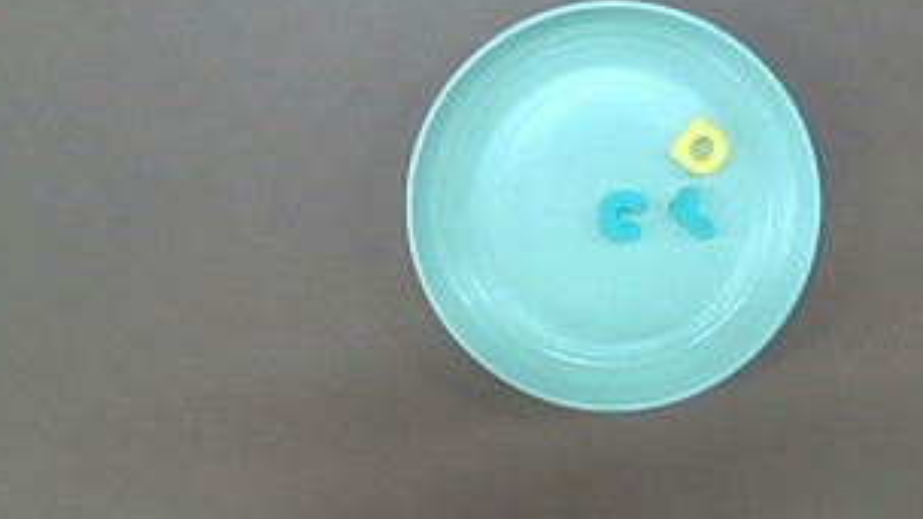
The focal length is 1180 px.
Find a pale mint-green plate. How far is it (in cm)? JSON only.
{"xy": [587, 298], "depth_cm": 58.6}
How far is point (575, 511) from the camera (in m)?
0.609
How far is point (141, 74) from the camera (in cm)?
57.2
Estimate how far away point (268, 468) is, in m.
0.604
